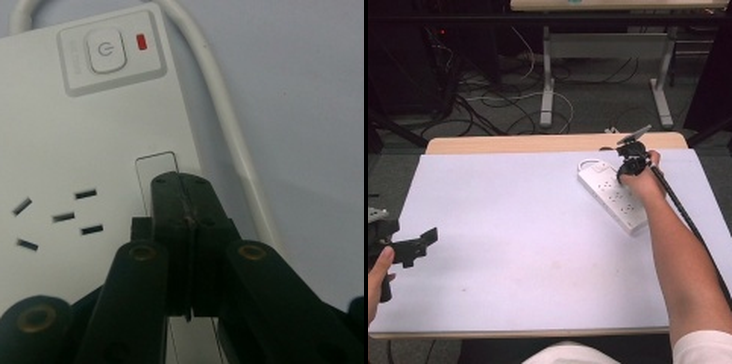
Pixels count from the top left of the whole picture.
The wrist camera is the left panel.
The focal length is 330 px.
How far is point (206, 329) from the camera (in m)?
0.090
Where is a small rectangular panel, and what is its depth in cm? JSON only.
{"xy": [158, 168], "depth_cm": 11.4}
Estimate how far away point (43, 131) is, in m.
0.121
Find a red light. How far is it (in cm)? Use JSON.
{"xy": [143, 45], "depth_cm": 12.2}
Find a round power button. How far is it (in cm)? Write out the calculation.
Location: (103, 50)
Opposite edges: (88, 54), (124, 46)
Size in pixels = √((124 − 88)² + (54 − 46)²) = 37 px
True size ≈ 1.4 cm
Distance = focal length × true size ÷ size in pixels = 330 × 1.4 ÷ 37 = 12.5 cm
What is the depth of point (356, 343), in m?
0.048
